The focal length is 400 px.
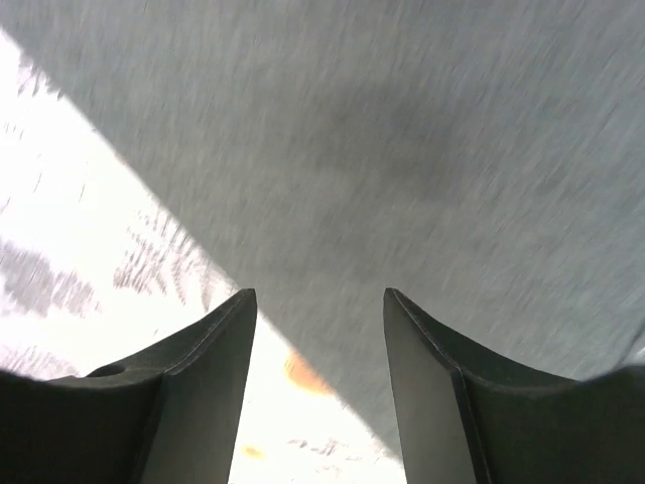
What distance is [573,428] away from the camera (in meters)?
0.041

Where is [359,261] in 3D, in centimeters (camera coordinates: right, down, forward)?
(2.0, 0.8, 21.8)

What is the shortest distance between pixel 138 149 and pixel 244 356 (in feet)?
0.512

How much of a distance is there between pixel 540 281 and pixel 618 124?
0.077 metres

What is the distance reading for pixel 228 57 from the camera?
18.2 centimetres

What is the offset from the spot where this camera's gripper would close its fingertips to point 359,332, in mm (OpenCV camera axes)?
(24, 34, 96)

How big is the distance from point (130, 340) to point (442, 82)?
12.23 inches

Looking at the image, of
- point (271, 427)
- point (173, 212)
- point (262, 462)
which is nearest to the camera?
point (173, 212)

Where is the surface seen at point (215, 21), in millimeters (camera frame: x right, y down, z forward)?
(-48, -101, 176)

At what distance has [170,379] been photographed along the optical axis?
0.067 m

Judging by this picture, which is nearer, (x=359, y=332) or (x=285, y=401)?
(x=359, y=332)

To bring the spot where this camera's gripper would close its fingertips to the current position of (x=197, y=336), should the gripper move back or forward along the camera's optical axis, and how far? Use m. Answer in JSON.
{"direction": "back", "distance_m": 0.054}

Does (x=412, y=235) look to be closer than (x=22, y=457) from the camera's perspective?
No

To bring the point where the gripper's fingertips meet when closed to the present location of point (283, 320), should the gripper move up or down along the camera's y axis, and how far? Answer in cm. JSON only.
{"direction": "down", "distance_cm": 2.9}

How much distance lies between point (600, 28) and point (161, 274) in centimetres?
27.0

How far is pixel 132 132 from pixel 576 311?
0.829ft

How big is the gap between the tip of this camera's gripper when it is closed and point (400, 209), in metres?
0.071

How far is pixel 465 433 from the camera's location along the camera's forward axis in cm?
6.3

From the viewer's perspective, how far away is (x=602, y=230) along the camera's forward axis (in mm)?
171

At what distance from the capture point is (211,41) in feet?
0.593

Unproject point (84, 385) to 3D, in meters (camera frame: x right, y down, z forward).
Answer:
(-0.026, 0.015, 0.043)

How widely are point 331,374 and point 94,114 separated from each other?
21.6cm

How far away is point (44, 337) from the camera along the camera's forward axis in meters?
0.376

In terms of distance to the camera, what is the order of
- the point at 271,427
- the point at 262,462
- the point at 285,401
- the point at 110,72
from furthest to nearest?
1. the point at 262,462
2. the point at 271,427
3. the point at 285,401
4. the point at 110,72

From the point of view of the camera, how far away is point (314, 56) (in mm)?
171

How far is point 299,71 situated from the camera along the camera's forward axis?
6.91 inches

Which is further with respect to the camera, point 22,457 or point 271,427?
point 271,427
